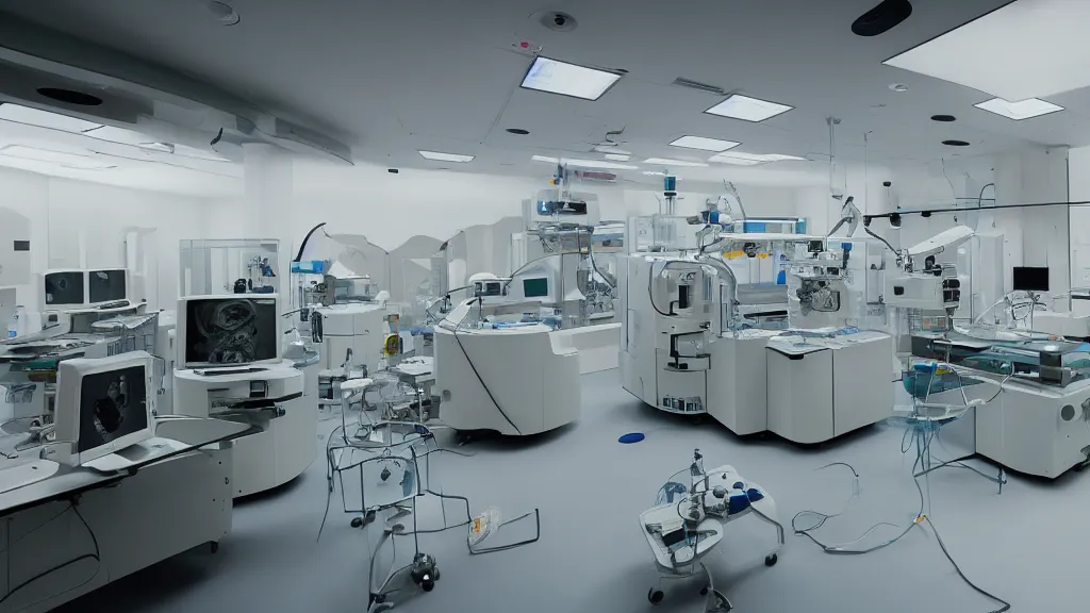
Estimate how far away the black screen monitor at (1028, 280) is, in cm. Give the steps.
Edge pixels: (1012, 278), (1049, 278)
Actual size ≈ 38.4 cm
Size in pixels = 1049 − 1012 = 37 px
Focal length ≈ 540 px
Depth = focal length × actual size ÷ size in pixels = 540 × 38.4 ÷ 37 = 560.4 cm
